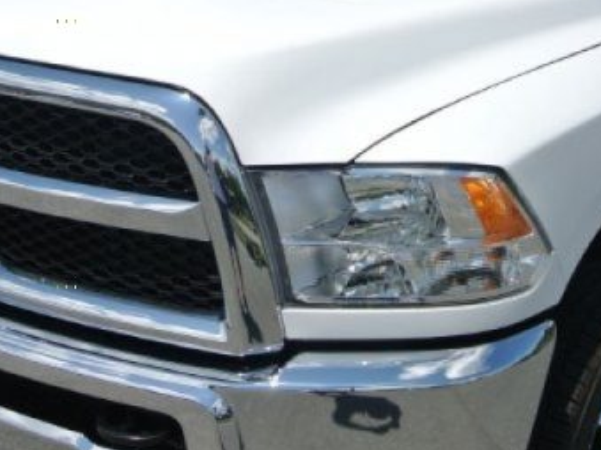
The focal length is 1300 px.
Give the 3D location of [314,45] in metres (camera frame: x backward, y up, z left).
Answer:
(-2.36, 0.33, -0.03)

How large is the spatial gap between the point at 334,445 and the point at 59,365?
53 cm

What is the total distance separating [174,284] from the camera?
2357mm

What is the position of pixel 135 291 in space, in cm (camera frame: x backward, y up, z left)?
(-241, -12, 30)

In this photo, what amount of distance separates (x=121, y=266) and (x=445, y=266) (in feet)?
1.97

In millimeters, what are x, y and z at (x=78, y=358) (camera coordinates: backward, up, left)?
(-2408, -243, 400)

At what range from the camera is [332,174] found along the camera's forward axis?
225 cm

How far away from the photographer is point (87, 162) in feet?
7.81

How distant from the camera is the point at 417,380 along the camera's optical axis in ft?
7.34

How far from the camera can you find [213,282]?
7.55 ft

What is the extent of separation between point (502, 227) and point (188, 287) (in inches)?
22.4

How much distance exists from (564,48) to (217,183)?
89cm

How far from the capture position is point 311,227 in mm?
2245

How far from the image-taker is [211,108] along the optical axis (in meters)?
2.22

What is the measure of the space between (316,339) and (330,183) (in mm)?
271

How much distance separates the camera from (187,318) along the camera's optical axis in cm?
233

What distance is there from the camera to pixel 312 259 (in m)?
2.25

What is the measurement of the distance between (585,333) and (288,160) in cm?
77
